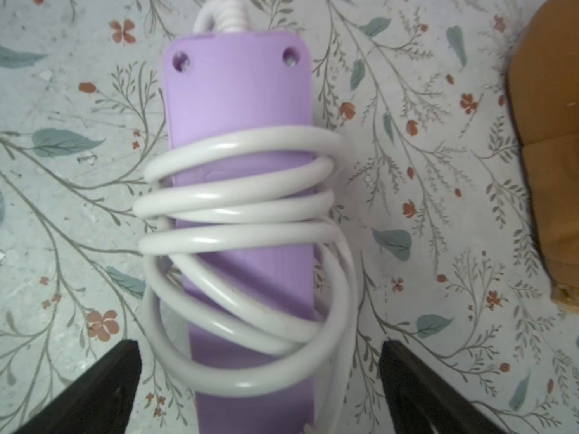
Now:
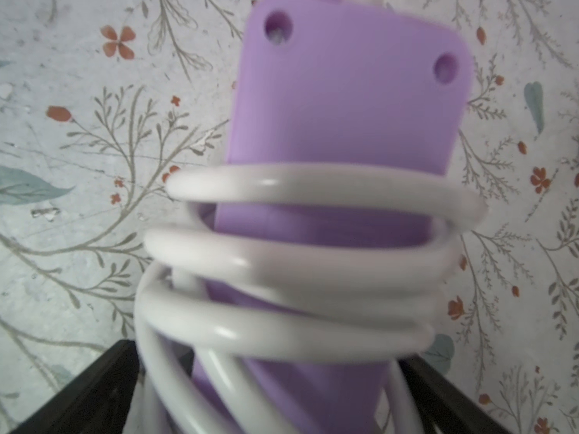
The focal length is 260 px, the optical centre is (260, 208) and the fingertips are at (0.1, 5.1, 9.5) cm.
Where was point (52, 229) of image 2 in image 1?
[94, 170]
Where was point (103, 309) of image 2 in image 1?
[137, 225]
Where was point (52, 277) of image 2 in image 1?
[98, 205]
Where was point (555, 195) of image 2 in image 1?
[483, 114]
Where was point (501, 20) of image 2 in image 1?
out of view
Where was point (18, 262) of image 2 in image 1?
[73, 195]
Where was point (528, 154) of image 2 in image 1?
[455, 83]
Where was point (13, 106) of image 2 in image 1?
[54, 85]
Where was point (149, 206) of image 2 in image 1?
[160, 148]
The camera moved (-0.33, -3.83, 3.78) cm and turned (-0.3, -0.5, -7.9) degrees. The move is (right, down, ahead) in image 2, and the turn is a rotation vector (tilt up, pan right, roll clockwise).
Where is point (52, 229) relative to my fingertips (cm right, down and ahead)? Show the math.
In image 1: (94, 170)
Lens distortion: small
Corrected for the turn = (94, 170) rotated by (0.3, 0.5, 7.9) degrees = (104, 147)
Parallax in y = 147 - 229 = -82 px
Pixels from centre = 147 - 208 = -61 px
Depth = (focal length * move down - pixels from centre * move ahead) / parallax = (260 * (-3.83) - (-61) * 3.78) / (-82) = (-995.8 - (-230.58)) / (-82) = -765.22 / (-82) = 9.3 cm
Right of the camera = (x - centre x) * depth / focal length = (52 - 260) * 9.3 / 260 = -7.4 cm
Down from the camera = (y - centre y) * depth / focal length = (229 - 208) * 9.3 / 260 = 0.8 cm
Offset = (right, down, depth) - fingertips = (-7.4, 0.8, 9.3) - (0.1, 5.1, 9.5) = (-7.5, -4.3, -0.2) cm
Is that point where the fingertips would close? no
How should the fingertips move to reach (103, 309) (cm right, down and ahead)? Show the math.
In image 1: (137, 225)
Lens distortion: small
Corrected for the turn = (137, 225) rotated by (0.3, 0.5, 7.9) degrees = (139, 207)
Parallax in y = 207 - 309 = -102 px
Pixels from centre = 207 - 208 = -1 px
Depth = (focal length * move down - pixels from centre * move ahead) / parallax = (260 * (-3.83) - (-1) * 3.78) / (-102) = (-995.8 - (-3.78)) / (-102) = -992.02 / (-102) = 9.7 cm
Right of the camera ~ -5.9 cm
Down from the camera ~ 3.5 cm
Offset = (right, down, depth) - fingertips = (-5.9, 3.5, 9.7) - (0.1, 5.1, 9.5) = (-6.0, -1.6, 0.2) cm
Is that point where the fingertips would close? no
